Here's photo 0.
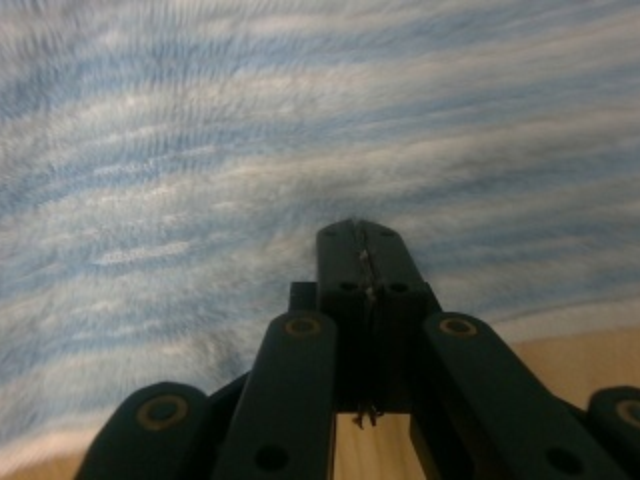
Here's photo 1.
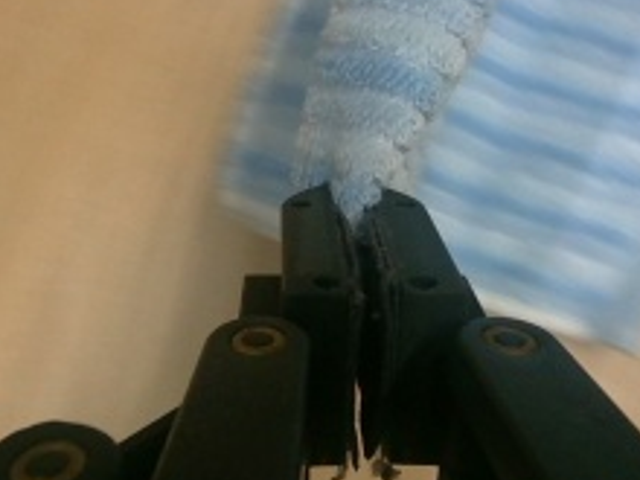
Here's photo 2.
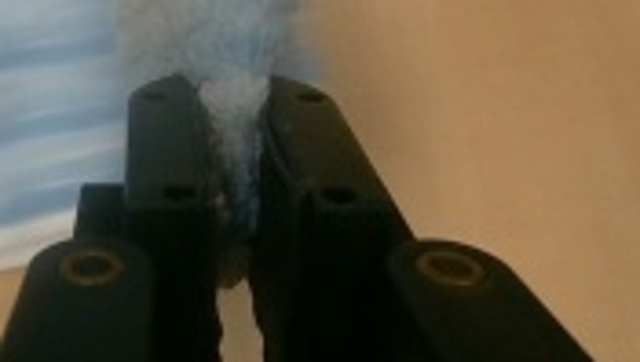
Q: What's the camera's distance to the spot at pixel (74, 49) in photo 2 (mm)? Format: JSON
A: {"estimate_mm": 199}
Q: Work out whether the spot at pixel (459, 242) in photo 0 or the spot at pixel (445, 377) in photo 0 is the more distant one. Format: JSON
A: {"estimate": "spot at pixel (459, 242) in photo 0"}
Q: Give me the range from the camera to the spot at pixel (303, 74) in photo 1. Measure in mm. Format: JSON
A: {"estimate_mm": 209}
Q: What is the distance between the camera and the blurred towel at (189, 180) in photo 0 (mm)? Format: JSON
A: {"estimate_mm": 120}
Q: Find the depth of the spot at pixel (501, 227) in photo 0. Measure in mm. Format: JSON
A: {"estimate_mm": 123}
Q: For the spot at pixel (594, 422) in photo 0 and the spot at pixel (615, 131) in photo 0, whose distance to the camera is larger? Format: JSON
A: {"estimate": "spot at pixel (615, 131) in photo 0"}
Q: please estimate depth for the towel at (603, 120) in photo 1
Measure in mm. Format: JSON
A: {"estimate_mm": 197}
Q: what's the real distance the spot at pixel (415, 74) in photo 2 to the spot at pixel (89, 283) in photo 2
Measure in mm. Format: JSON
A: {"estimate_mm": 182}
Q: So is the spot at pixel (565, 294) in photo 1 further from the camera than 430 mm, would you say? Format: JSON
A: {"estimate": false}
